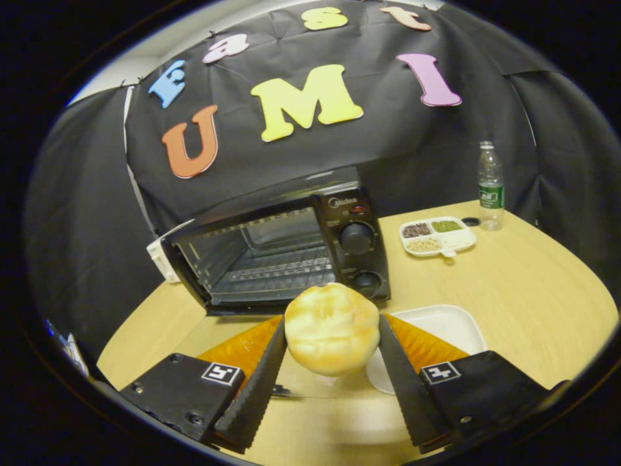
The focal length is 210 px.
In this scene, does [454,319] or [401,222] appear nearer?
[454,319]

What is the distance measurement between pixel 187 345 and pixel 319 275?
12.89 inches

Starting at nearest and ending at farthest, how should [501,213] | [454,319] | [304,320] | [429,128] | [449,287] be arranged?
[304,320] < [454,319] < [449,287] < [501,213] < [429,128]

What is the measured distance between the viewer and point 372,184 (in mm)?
647

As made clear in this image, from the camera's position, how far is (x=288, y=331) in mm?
117

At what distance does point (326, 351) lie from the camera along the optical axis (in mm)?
101

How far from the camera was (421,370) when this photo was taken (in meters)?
0.059

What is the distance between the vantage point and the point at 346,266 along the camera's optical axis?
26.1 centimetres

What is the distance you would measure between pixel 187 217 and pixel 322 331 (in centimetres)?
88.5

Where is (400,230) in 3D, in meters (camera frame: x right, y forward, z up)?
(0.233, 0.503, 0.009)

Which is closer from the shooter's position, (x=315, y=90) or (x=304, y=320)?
(x=304, y=320)

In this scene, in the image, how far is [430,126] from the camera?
0.523 m

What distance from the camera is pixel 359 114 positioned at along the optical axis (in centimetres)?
56.3

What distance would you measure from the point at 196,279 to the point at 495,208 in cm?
64.7

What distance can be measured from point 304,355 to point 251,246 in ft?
1.511

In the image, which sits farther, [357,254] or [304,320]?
[357,254]

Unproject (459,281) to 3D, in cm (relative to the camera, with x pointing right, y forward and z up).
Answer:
(26.0, 28.8, -9.6)

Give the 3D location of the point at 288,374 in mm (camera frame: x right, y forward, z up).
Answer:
(-36, 221, -217)

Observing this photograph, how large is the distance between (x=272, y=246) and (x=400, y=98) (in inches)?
26.33

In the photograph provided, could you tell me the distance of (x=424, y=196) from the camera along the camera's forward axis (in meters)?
0.632

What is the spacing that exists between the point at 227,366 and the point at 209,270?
1.106ft

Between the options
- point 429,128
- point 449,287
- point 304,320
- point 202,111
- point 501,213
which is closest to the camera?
point 304,320

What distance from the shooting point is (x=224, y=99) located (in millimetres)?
594
